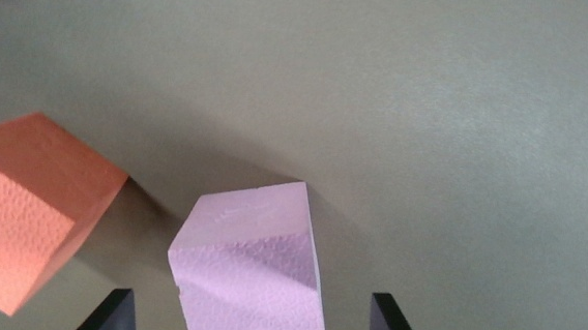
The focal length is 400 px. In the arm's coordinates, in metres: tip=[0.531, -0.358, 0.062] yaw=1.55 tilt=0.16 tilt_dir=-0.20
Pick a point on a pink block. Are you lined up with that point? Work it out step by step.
Pink block: at (251, 277)
Spot straight below the gripper: (254, 304)
Gap right in the picture ≈ -0.001 m
Gap up in the picture ≈ 0.013 m
Picture right, in the arm's axes = (cos(yaw), sin(yaw)) = (cos(1.55), sin(1.55)) = (0.021, 1.000)
Picture up, in the arm's axes = (-sin(yaw), cos(yaw)) = (-1.000, 0.021)
Move = gap right * picture right + gap up * picture up = -0.001 * (0.021, 1.000) + 0.013 * (-1.000, 0.021) = (-0.013, -0.001) m
Goal = tip + move = (0.531, -0.358) + (-0.013, -0.001) = (0.518, -0.359) m
Length of the move = sqrt((-0.013)^2 + (-0.001)^2) = 0.013 m
Lined up (within 0.02 m)? 0.013 < 0.02, so yes
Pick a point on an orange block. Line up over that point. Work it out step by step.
Orange block: at (22, 204)
Spot straight below the gripper: (254, 304)
Gap right in the picture ≈ -0.095 m
Gap up in the picture ≈ 0.045 m
Picture right, in the arm's axes = (cos(yaw), sin(yaw)) = (cos(1.55), sin(1.55)) = (0.021, 1.000)
Picture up, in the arm's axes = (-sin(yaw), cos(yaw)) = (-1.000, 0.021)
Move = gap right * picture right + gap up * picture up = -0.095 * (0.021, 1.000) + 0.045 * (-1.000, 0.021) = (-0.047, -0.094) m
Goal = tip + move = (0.531, -0.358) + (-0.047, -0.094) = (0.484, -0.452) m
Length of the move = sqrt((-0.047)^2 + (-0.094)^2) = 0.105 m
Already lined up (within 0.02 m)? 0.105 >= 0.02, so no
